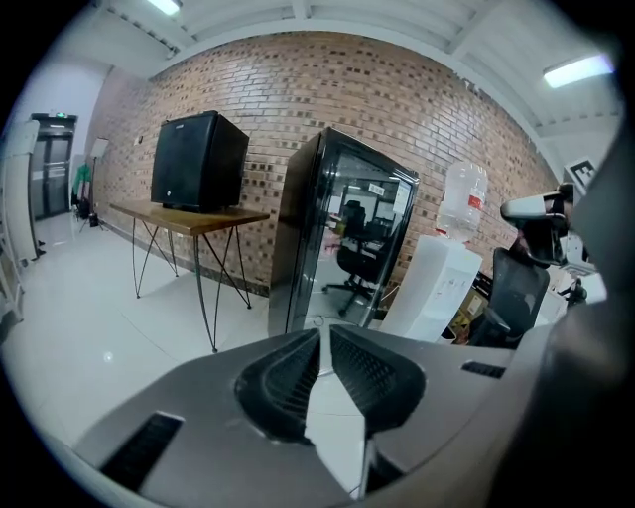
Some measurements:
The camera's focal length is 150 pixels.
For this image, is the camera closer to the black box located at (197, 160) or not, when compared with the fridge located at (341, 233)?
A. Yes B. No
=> B
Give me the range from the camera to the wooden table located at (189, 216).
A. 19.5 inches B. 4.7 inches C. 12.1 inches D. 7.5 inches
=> A
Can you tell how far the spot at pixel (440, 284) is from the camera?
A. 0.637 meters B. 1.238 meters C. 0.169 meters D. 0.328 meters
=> A
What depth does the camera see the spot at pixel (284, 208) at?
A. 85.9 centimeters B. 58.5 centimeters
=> B
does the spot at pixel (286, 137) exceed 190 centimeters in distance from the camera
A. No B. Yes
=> A
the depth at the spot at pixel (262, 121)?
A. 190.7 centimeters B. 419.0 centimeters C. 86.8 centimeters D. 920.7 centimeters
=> C
